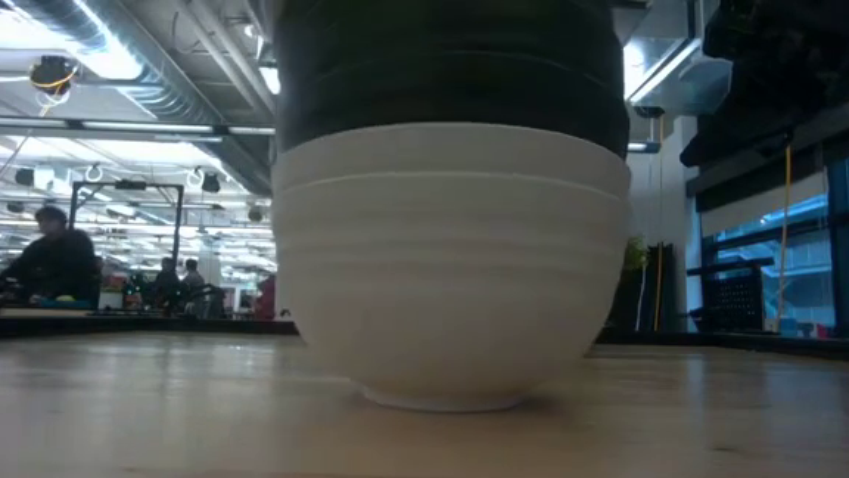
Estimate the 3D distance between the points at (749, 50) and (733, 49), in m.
0.013
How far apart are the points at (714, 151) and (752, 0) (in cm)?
11.0
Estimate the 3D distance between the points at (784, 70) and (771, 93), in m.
0.017
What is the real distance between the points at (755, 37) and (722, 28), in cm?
2.5
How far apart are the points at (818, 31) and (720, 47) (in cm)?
13.1
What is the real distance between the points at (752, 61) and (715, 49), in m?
0.031
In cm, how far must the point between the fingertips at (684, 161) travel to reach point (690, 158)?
0.8
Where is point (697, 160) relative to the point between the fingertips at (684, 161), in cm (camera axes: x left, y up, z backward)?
-0.5, -0.1, 1.0
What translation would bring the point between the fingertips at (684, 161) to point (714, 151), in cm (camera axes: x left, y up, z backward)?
-1.3, 0.4, 1.8
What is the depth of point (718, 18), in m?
0.384
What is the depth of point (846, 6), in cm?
34.3
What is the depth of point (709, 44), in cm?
41.7
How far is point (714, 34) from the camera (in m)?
0.402
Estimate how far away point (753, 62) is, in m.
0.406
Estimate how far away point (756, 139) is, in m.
0.383
